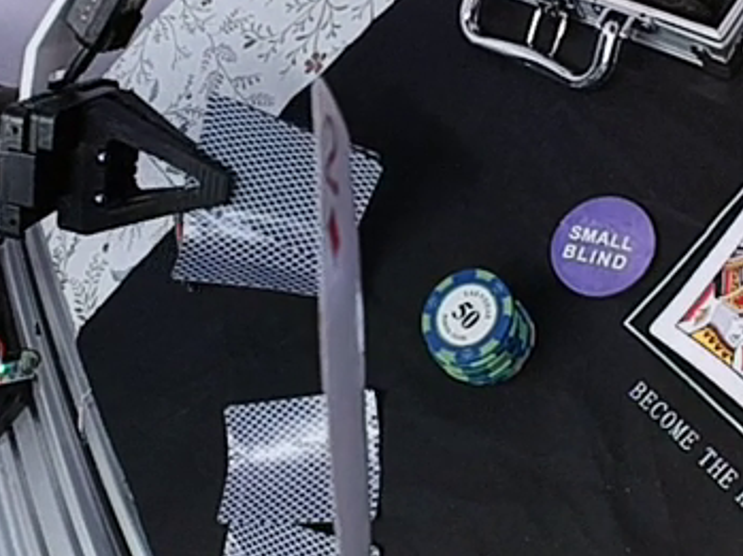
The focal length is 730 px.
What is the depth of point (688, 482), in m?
0.238
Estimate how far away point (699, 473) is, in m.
0.237
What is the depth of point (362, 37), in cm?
45.5
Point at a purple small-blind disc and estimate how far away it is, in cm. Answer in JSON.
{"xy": [603, 246], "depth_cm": 30.0}
